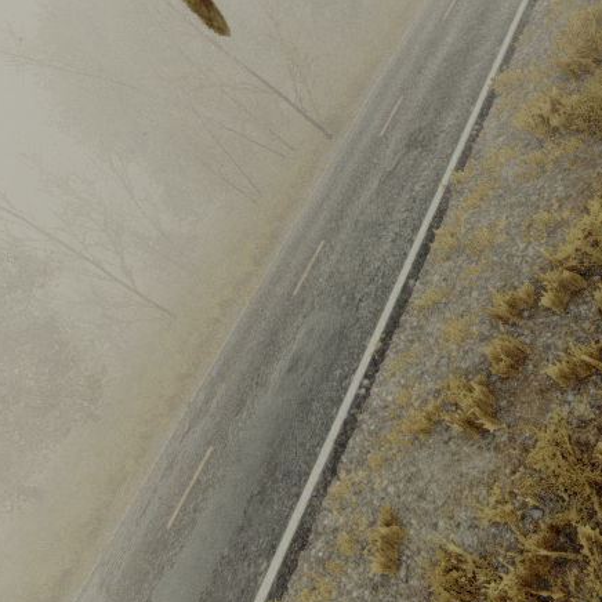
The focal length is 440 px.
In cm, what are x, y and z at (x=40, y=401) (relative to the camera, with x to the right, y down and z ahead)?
(-1025, 396, 1901)

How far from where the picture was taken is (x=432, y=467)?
14.4 feet

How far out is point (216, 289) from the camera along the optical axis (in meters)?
19.4

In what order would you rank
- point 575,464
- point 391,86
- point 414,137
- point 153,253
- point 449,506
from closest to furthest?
point 575,464 < point 449,506 < point 414,137 < point 391,86 < point 153,253

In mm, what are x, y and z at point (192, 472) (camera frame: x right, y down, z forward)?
(-2026, 3288, 8882)

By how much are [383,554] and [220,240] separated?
21602 mm

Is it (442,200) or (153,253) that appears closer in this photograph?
(442,200)

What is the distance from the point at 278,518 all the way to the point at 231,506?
1.36 metres

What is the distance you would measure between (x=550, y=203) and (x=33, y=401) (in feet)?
65.5

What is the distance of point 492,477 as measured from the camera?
378 cm

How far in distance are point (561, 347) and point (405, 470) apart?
6.72 ft

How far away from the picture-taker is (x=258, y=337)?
402 inches

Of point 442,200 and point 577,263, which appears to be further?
point 442,200

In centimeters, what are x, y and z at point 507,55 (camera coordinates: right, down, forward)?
(403, -477, 805)

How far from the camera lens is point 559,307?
13.3 ft

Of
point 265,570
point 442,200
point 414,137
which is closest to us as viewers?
point 265,570

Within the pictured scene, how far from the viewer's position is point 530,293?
14.4 ft

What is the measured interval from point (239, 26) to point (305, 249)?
2701 centimetres

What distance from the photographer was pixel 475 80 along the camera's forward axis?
845 cm

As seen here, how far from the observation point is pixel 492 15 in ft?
31.8

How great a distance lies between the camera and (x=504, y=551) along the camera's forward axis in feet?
11.0

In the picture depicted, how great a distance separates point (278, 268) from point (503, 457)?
30.2ft
